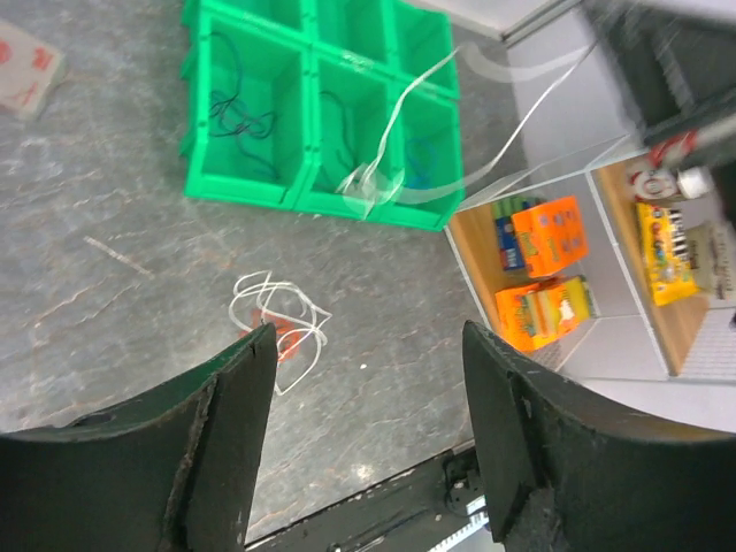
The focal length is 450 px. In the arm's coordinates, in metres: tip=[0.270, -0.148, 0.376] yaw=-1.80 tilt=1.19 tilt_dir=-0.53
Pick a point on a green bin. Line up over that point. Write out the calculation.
Green bin: pixel (202, 128)
Where the gripper would land: (150, 364)
Gap right in the image ≈ 0.009 m
Gap up in the image ≈ 0.216 m
Image right, in the arm's axes = (cos(yaw), sin(yaw)) = (cos(-1.80), sin(-1.80)) = (-0.227, -0.974)
Image up, in the arm's axes = (-sin(yaw), cos(yaw)) = (0.974, -0.227)
Move = gap right × image right + gap up × image up = 0.009 × (-0.227, -0.974) + 0.216 × (0.974, -0.227) = (0.208, -0.058) m
Target = tip + move = (0.270, -0.148) + (0.208, -0.058) = (0.478, -0.206) m
Length of the move = √(0.208² + (-0.058)²) = 0.216 m
Lined up already (within 0.02 m)? 0.216 ≥ 0.02, so no
